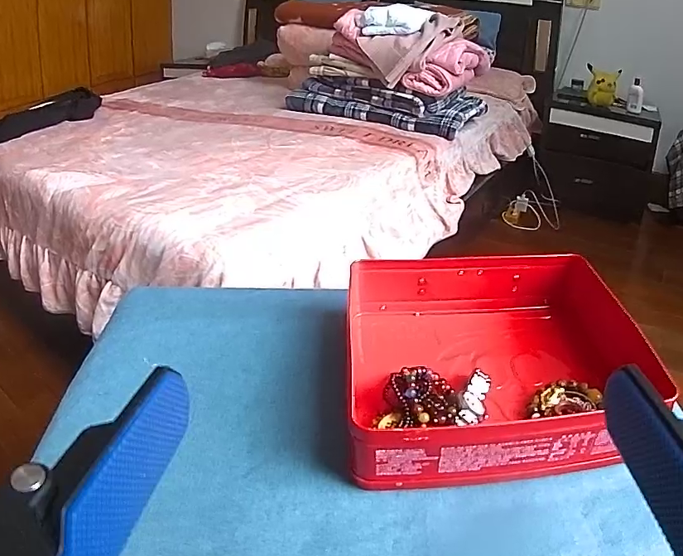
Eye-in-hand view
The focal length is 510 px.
**Let me know whether the bed near [230, 187] is farther from the camera than 60 centimeters. Yes or no?**
yes

